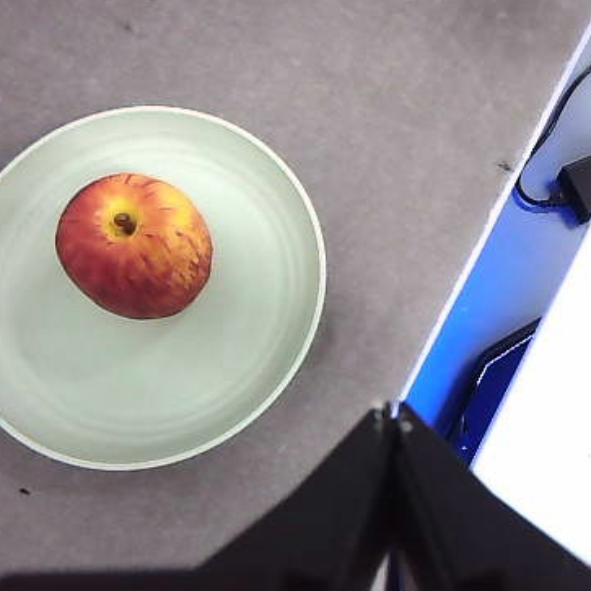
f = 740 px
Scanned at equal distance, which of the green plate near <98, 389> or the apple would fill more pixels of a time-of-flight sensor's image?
The green plate.
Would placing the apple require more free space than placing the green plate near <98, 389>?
No.
